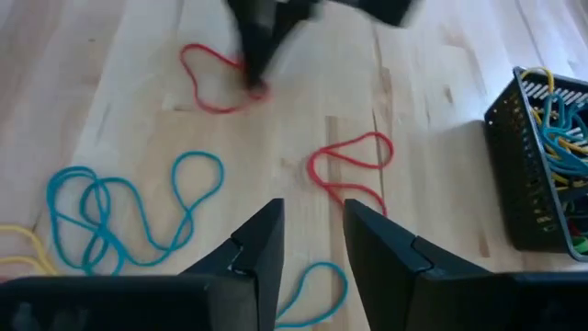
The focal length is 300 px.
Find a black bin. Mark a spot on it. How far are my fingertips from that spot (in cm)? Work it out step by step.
Where the fingertips would meet: pixel (322, 215), depth ≈ 10.9 cm
Black bin: pixel (529, 200), depth ≈ 22.1 cm
Forward = object depth − fingertip depth = 22.1 − 10.9 = 11.2 cm
Right of the fingertips ≈ 16.6 cm
Down from the fingertips ≈ 0.9 cm
Distance = √(forward² + right² + down²) = √(11.2² + 16.6² + 0.9²) = 20.0 cm
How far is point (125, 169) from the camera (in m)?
0.201
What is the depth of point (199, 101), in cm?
23.3
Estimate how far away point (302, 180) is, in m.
0.225
